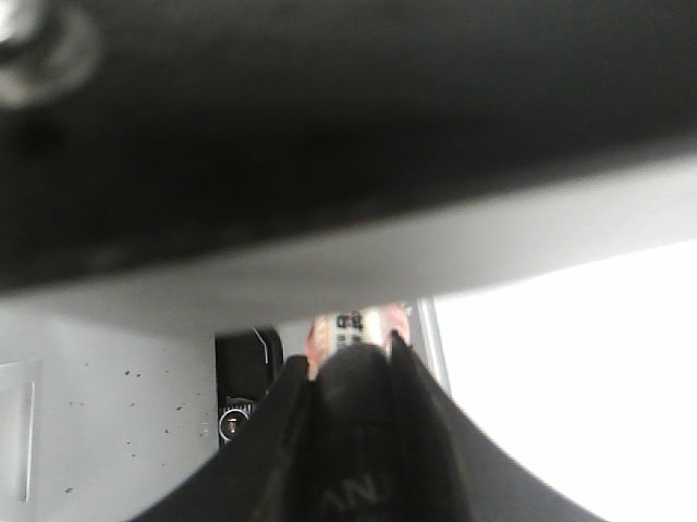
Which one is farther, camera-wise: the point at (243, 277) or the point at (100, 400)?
point at (100, 400)
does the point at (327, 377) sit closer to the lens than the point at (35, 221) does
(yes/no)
yes
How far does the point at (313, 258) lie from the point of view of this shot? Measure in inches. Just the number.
3.4
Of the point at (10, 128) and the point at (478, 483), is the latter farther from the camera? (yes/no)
no
